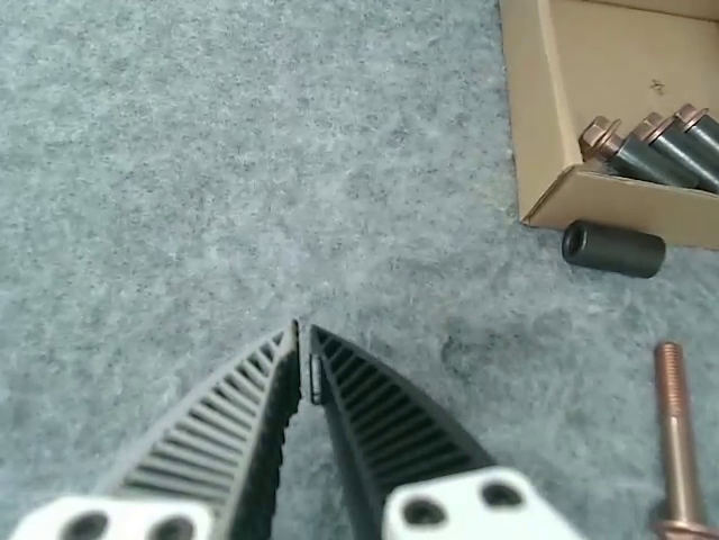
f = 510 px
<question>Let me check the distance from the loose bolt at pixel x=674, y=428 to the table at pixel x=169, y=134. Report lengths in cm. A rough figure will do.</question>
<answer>21 centimetres.</answer>
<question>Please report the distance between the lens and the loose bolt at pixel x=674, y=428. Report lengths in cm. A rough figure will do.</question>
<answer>17 centimetres.</answer>
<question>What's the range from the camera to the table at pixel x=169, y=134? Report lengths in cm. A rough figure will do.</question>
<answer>21 centimetres.</answer>
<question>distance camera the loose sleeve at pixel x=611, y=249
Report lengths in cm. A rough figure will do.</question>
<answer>19 centimetres.</answer>
